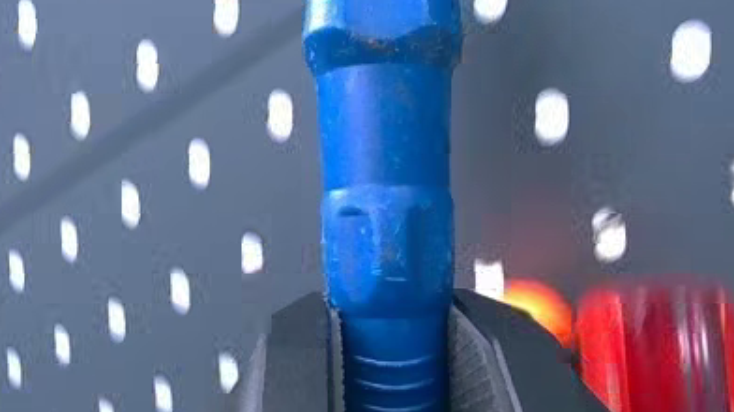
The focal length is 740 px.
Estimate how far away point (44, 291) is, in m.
0.20
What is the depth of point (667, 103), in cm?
12.9
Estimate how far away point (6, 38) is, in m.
0.19
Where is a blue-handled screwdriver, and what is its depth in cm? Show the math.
Pixel: (382, 113)
Endpoints: (324, 251), (452, 251)
Apparent size = 452 - 324 = 128 px
Physical size ≈ 1.6 cm
Distance = focal length · physical size / apparent size = 740 · 1.6 / 128 = 9.2 cm
